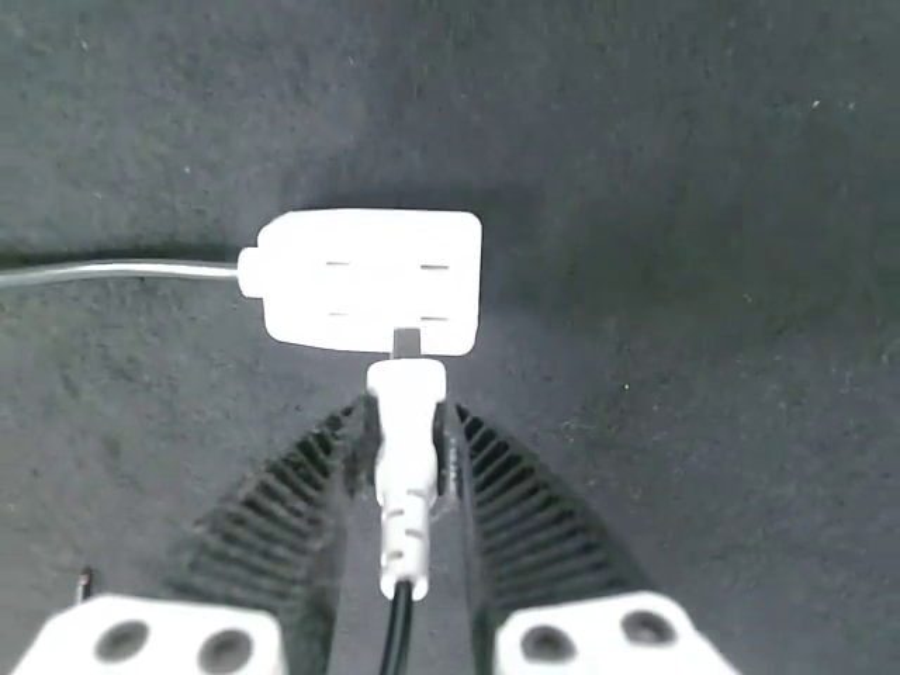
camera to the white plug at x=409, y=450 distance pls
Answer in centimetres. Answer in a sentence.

The depth of the white plug at x=409, y=450 is 12.3 centimetres.

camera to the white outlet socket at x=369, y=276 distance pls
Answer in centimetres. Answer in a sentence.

The depth of the white outlet socket at x=369, y=276 is 14.5 centimetres.

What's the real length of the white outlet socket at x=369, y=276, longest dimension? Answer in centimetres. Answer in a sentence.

The real-world length of the white outlet socket at x=369, y=276 comes to approximately 5.7 centimetres.

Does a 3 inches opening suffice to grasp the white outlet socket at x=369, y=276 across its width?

Yep

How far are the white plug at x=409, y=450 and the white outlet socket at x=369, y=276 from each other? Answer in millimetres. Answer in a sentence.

The 3D distance between the white plug at x=409, y=450 and the white outlet socket at x=369, y=276 comes to 44 millimetres.

